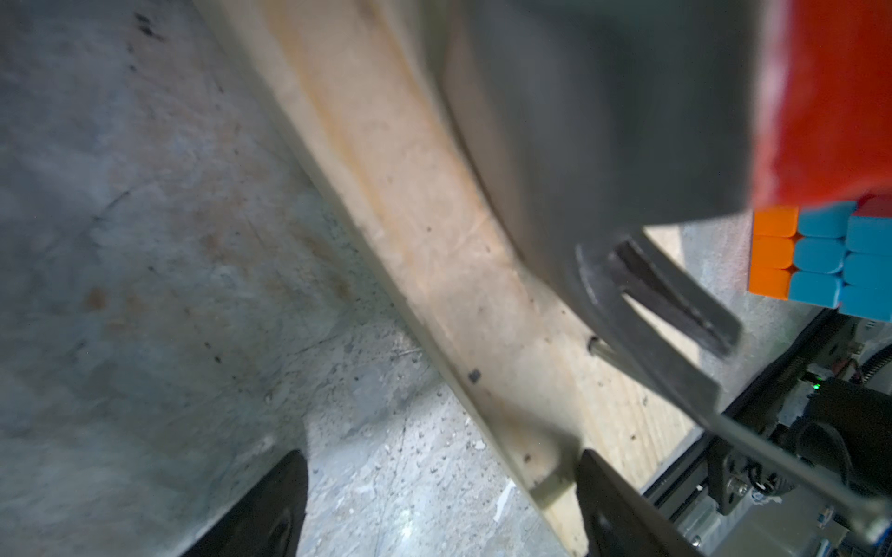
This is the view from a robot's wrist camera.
(1) How far past the fingertips, in the pointing direction, is the block seen at (806, 285)? Give it in cm. No need to be exact.
Solution: 9 centimeters
(2) For the block seen at (806, 285), give the up-or-down offset from the gripper's boresight in the wrist image. Give it in cm. No need to be exact.
Solution: Up by 1 centimeter
(3) To grab the block seen at (806, 285), do I steer left or right?
Solution: Right
